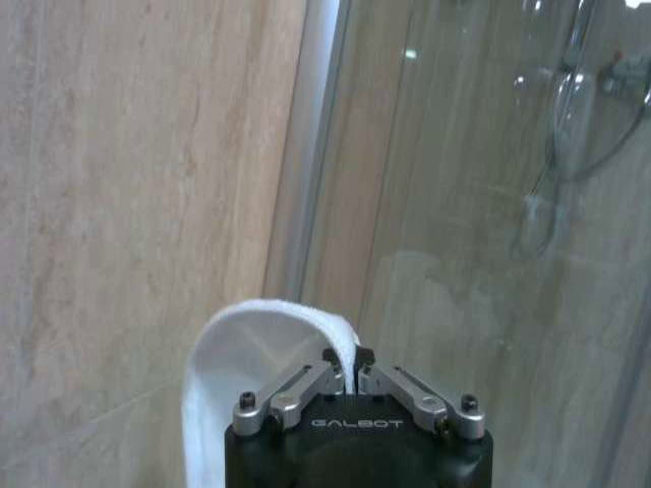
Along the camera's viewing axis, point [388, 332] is fourteen inches out.
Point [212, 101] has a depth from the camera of eleven inches.
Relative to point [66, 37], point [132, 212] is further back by two inches.
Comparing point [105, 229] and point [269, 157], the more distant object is point [269, 157].
